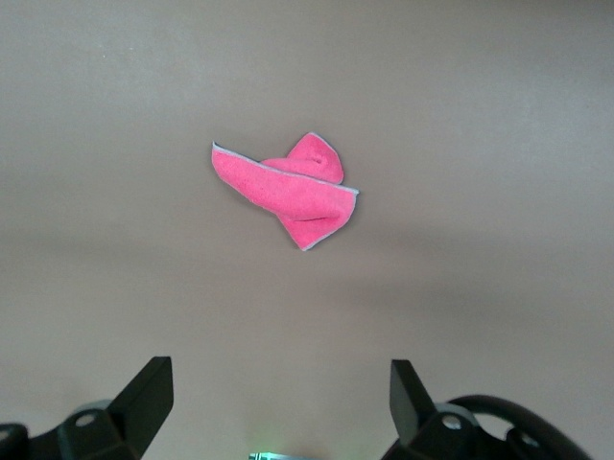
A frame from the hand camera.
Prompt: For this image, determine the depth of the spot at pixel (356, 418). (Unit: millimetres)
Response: About 633mm.

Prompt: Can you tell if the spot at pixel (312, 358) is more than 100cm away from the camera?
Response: no

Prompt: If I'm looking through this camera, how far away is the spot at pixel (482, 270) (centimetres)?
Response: Roughly 56.8cm.

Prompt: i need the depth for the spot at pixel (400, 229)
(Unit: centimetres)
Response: Maybe 55.5cm.

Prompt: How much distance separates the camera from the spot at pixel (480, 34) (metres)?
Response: It's roughly 0.492m from the lens.

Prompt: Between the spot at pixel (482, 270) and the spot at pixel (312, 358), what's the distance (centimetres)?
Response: Roughly 30.2cm.

